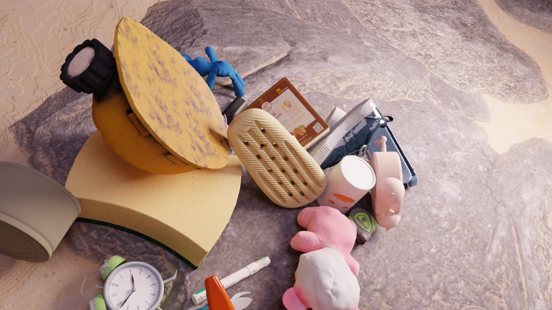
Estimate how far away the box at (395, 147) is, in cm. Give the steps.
Opposite edges: (376, 108), (409, 187)
Real span parallel to the image plane ≈ 21.0 cm
Apparent span = √((409 − 376)² + (187 − 108)²) = 86 px
Focal length ≈ 400 px
Depth = focal length × real span / apparent span = 400 × 21.0 / 86 = 97.7 cm
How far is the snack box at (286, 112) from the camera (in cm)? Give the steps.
Opposite edges: (263, 93), (311, 146)
Real span parallel to the image plane ≈ 14.8 cm
Apparent span = √((311 − 263)² + (146 − 93)²) = 72 px
Depth = focal length × real span / apparent span = 400 × 14.8 / 72 = 82.2 cm
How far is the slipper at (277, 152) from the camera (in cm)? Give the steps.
Opposite edges: (235, 116), (312, 202)
Real span parallel to the image plane ≈ 21.0 cm
Apparent span = √((312 − 235)² + (202 − 116)²) = 115 px
Depth = focal length × real span / apparent span = 400 × 21.0 / 115 = 73.0 cm
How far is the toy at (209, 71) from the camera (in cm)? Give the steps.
Opposite edges: (181, 53), (243, 95)
Real span parallel to the image plane ≈ 16.5 cm
Apparent span = √((243 − 181)² + (95 − 53)²) = 75 px
Depth = focal length × real span / apparent span = 400 × 16.5 / 75 = 88.0 cm
